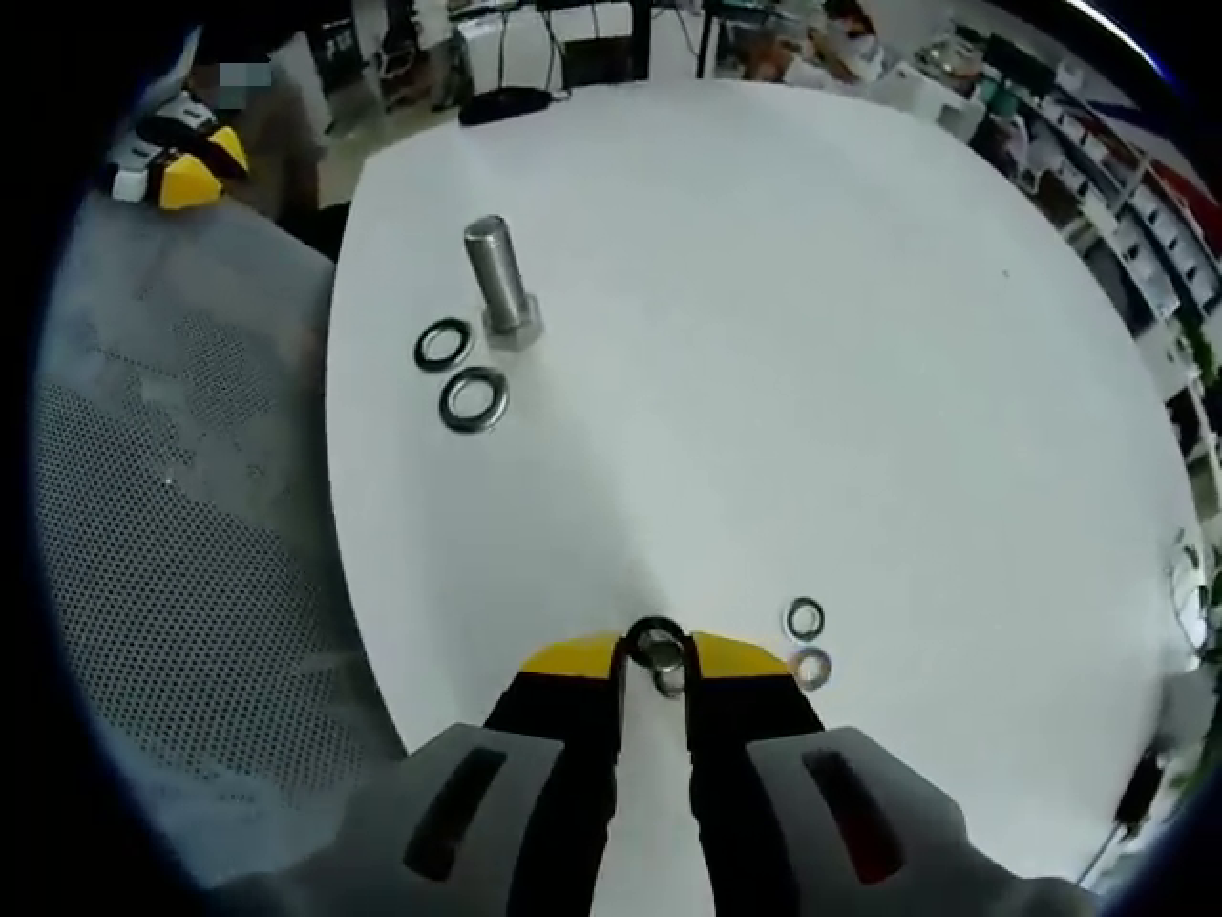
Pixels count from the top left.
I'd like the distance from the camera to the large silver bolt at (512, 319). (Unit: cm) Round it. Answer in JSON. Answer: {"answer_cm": 18}
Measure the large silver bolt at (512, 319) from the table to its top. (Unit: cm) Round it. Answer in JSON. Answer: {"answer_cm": 7}
